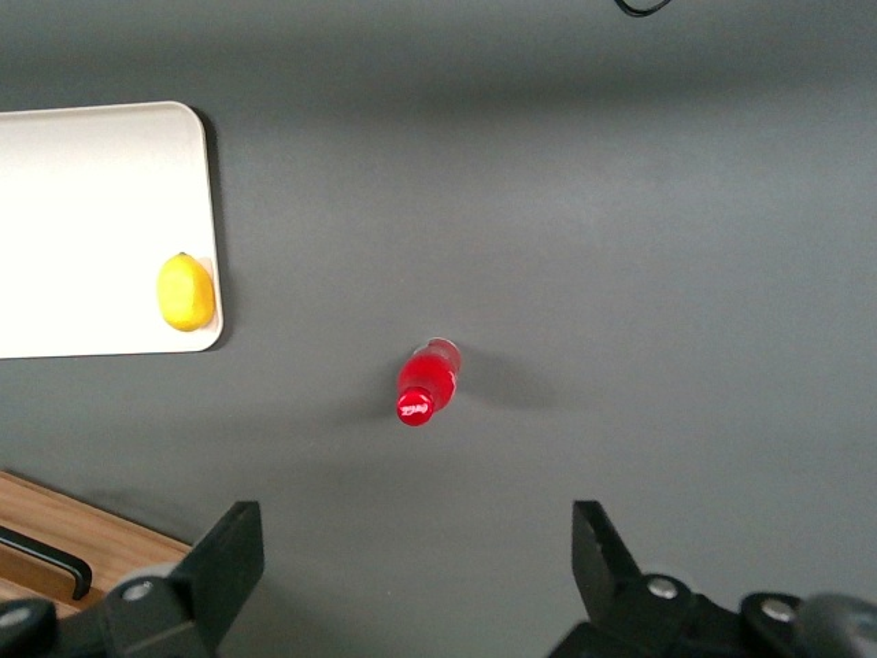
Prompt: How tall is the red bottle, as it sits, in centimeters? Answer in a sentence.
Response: As it sits, the red bottle is 19.1 cm tall.

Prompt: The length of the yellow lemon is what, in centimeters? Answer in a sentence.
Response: A ruler laid along the yellow lemon would read about 8.1 cm.

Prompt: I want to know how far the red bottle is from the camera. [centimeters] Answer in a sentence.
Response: The range from the camera to the red bottle is 42.2 cm.

